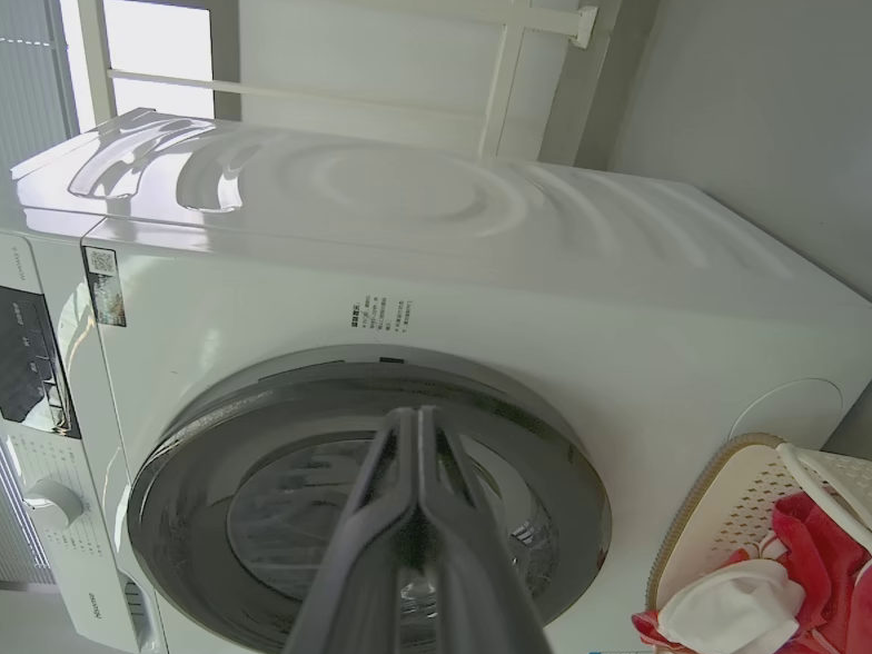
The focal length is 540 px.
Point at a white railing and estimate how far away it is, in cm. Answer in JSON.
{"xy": [516, 16], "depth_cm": 103.4}
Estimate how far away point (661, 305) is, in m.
0.42
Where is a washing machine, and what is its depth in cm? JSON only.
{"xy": [235, 285], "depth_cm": 41.9}
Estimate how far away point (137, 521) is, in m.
0.51
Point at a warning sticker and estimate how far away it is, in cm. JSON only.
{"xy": [378, 313], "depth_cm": 43.0}
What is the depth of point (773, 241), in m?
0.58
